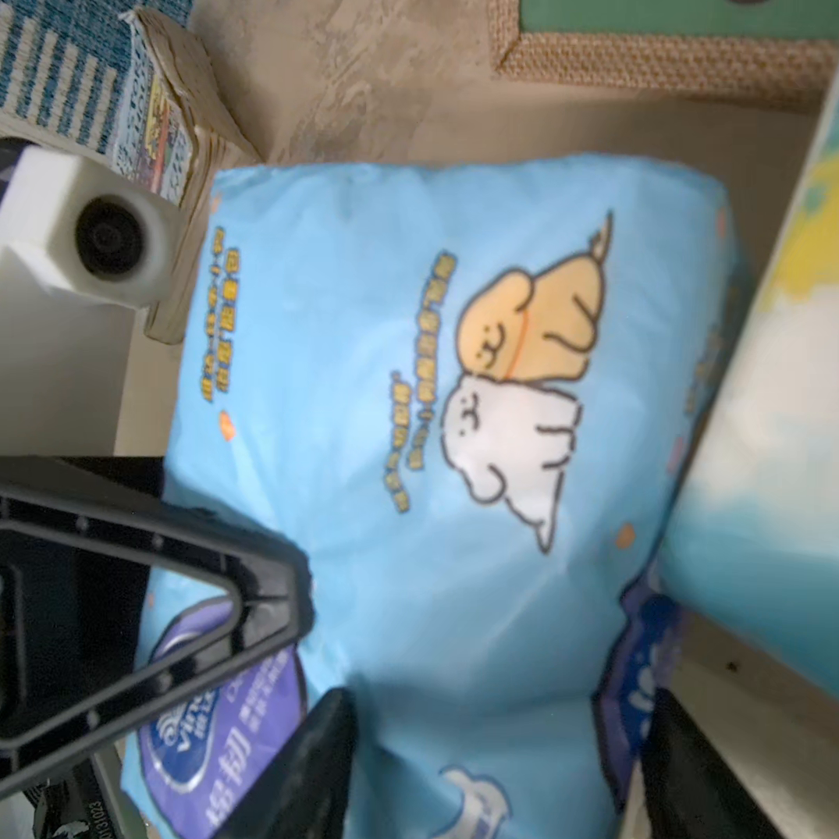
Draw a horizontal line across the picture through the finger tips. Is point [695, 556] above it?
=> Yes.
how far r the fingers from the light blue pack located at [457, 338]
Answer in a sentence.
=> The light blue pack located at [457, 338] sits 6.5 centimeters from the gripper's fingertips.
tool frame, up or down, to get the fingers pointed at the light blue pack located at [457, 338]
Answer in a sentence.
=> For pointing at the light blue pack located at [457, 338], the required vertical shift in gripper coordinates is up.
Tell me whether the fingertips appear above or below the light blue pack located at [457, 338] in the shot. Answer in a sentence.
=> The fingertips appear below the light blue pack located at [457, 338] in the shot.
